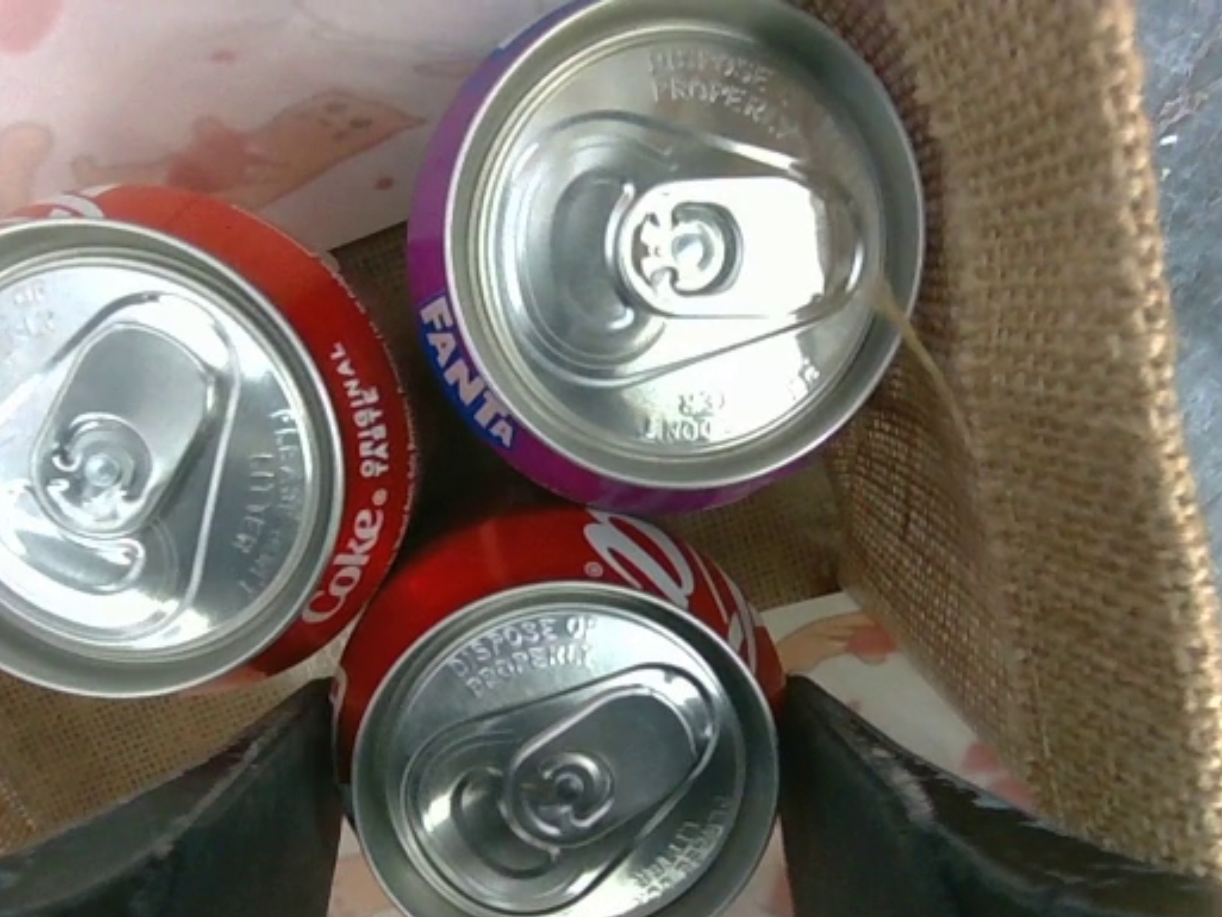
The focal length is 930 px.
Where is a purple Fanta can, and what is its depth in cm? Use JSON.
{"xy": [668, 213], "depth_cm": 10.5}
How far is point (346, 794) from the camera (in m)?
0.13
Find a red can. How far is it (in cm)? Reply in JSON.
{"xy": [139, 475], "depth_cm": 10.5}
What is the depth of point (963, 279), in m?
0.10
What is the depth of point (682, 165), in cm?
10.4
